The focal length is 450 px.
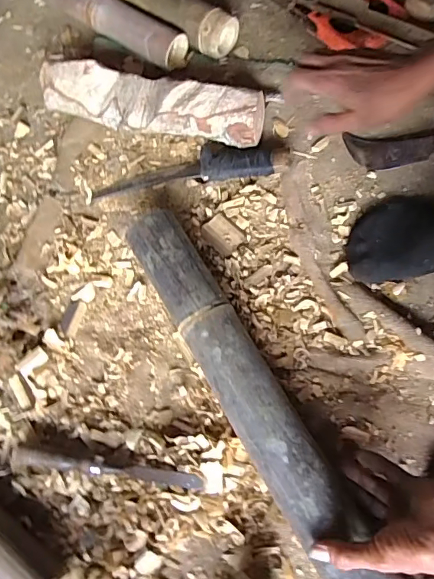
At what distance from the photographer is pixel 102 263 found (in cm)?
63.4

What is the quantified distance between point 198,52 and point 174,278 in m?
0.400

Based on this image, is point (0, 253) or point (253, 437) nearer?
point (253, 437)

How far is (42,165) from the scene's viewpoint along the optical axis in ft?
2.260

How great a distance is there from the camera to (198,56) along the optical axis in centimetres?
72.4

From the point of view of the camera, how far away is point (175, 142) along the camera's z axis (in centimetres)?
68.0

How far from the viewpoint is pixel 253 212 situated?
636 millimetres

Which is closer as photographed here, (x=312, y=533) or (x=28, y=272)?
(x=312, y=533)

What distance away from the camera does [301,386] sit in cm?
56.3

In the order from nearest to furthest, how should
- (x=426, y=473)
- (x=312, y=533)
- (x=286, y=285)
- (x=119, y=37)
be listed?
(x=312, y=533), (x=426, y=473), (x=286, y=285), (x=119, y=37)

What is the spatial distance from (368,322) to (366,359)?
45mm

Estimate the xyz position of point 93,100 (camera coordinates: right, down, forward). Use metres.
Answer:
(-0.177, -0.270, 0.651)

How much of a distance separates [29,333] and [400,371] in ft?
1.569

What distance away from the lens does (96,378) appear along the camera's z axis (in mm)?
595

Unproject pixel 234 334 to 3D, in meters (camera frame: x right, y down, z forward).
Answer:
(0.020, 0.052, 0.525)

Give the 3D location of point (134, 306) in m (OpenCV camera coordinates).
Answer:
(-0.112, 0.023, 0.618)

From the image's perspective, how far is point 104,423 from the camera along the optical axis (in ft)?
1.869

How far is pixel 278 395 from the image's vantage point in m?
0.506

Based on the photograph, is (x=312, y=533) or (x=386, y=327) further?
(x=386, y=327)

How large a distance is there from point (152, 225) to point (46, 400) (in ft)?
0.858

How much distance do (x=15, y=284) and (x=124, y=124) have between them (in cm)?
27.0

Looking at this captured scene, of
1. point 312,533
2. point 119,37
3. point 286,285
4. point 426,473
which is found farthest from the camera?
point 119,37

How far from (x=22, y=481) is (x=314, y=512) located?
34.7 cm
